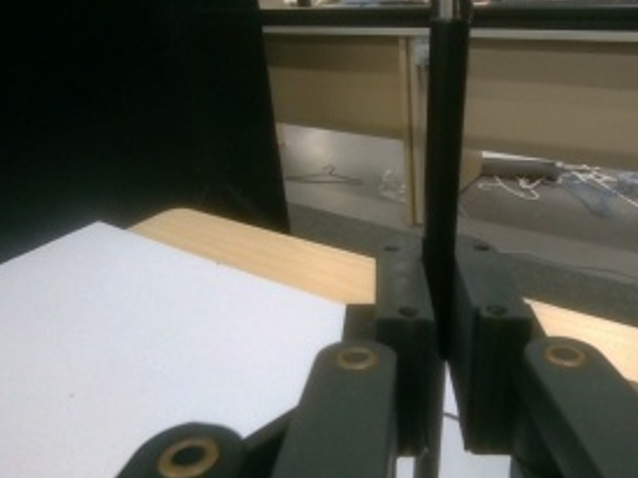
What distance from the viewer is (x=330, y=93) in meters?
1.706

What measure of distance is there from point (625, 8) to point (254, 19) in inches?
31.49

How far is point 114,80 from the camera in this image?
0.973 m

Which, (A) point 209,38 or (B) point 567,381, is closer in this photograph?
(B) point 567,381

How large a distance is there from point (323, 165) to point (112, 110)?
1505mm

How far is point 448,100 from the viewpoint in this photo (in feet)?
0.269

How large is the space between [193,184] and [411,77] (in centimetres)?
73.1

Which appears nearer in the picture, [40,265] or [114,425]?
[114,425]

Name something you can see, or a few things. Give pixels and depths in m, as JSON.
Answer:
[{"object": "stick", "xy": [446, 140], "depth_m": 0.084}]

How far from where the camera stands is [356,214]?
1.940 meters

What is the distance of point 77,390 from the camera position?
353 mm

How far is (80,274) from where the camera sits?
491 mm

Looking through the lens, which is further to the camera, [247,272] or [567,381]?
[247,272]

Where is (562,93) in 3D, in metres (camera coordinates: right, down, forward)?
(0.641, -0.383, 1.257)

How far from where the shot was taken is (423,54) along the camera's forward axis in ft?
4.679

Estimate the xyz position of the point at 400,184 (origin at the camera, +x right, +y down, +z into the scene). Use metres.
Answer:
(0.348, -0.231, 2.117)

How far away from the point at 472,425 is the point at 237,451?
0.040 meters

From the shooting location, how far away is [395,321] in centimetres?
7.7
